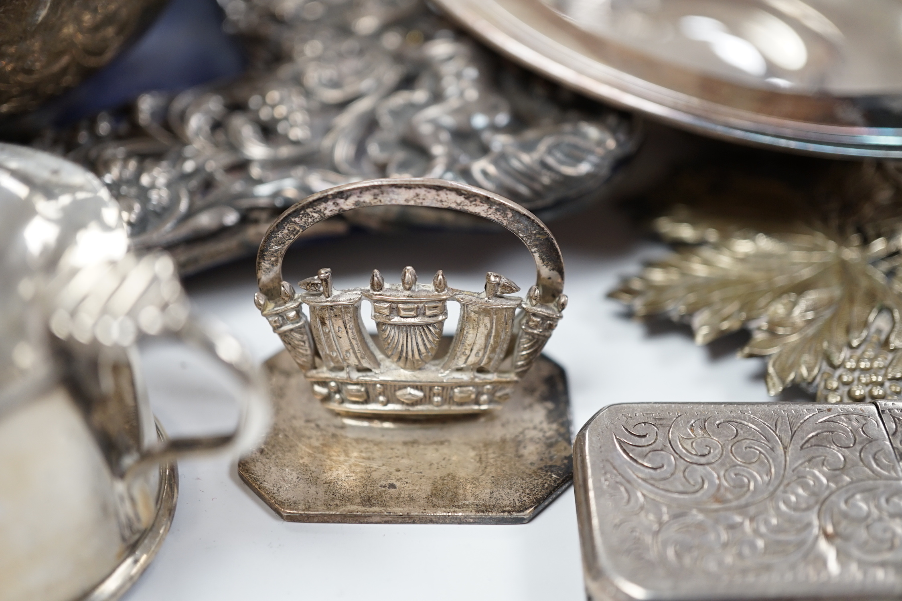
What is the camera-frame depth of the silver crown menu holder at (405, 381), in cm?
18.5
